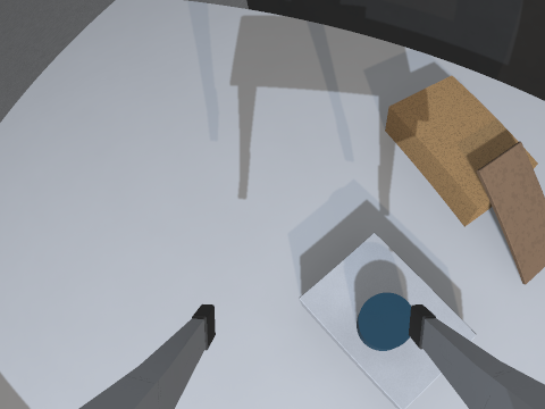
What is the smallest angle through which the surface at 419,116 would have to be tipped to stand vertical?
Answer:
90°
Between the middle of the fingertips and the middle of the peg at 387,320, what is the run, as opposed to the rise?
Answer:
4 centimetres
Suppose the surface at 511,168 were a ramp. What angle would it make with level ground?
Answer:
27°
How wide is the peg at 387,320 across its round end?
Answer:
3 centimetres
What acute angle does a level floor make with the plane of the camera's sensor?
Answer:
28°
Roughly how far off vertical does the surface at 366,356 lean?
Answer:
90°
